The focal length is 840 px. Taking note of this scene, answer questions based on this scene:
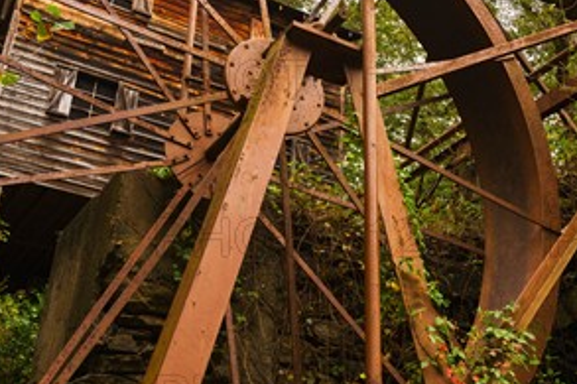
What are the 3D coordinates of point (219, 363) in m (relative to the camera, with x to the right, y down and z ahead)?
(-0.38, 0.95, 4.83)

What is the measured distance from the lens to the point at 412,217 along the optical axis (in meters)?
5.09

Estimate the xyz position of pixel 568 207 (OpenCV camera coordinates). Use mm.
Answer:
(1871, 107, 5534)

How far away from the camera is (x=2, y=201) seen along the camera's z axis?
425 inches

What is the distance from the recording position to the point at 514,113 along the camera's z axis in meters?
4.95

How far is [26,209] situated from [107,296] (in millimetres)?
7515

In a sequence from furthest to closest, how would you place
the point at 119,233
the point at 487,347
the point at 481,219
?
the point at 481,219, the point at 119,233, the point at 487,347

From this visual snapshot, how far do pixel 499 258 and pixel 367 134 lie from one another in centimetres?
221

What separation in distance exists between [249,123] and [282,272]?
6.18 ft

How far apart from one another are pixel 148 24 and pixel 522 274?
776 cm

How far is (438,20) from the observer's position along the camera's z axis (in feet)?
16.6

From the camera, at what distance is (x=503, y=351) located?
11.3 ft

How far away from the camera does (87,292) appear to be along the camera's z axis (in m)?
4.76

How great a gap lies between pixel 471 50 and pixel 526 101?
46cm

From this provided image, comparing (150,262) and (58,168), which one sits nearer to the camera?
(150,262)

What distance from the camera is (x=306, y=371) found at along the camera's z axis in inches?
205

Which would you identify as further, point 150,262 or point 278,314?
point 278,314

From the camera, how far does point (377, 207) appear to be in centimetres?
337

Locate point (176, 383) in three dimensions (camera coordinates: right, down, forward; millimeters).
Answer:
(-372, 638, 2911)

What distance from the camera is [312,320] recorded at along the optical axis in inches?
210

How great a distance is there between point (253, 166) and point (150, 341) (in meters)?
1.64

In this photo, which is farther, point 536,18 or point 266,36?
point 536,18

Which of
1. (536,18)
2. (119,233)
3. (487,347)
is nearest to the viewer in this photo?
(487,347)
